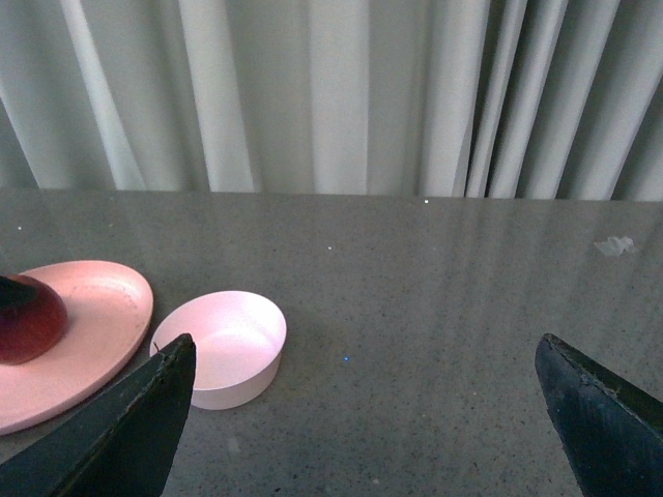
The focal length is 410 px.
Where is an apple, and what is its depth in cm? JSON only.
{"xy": [33, 321], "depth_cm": 39.0}
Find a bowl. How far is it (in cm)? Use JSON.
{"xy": [235, 326], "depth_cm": 43.3}
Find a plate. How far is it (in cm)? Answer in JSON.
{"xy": [107, 297], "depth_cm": 48.3}
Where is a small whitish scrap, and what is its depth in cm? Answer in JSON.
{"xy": [613, 247], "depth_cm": 57.5}
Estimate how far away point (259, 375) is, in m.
0.347
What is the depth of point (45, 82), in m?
0.665
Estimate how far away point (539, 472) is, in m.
0.311
